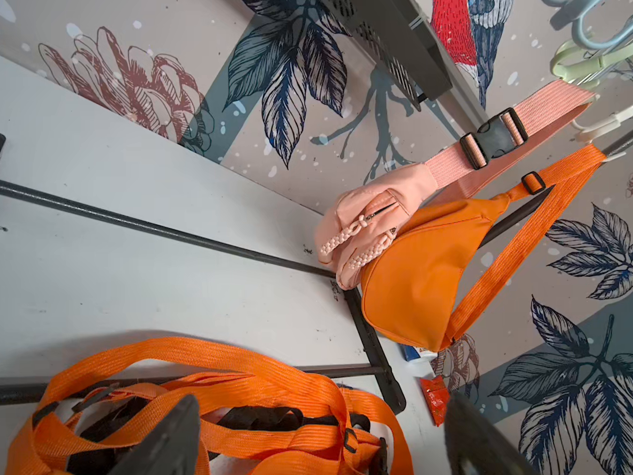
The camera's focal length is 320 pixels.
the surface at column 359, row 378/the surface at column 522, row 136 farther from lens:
surface at column 359, row 378
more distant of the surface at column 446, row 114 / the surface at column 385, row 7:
surface at column 446, row 114
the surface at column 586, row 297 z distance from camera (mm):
616
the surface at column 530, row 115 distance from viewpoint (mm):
365
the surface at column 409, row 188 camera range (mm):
412
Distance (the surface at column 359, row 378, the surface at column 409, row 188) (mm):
319
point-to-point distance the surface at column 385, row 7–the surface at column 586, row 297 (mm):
625
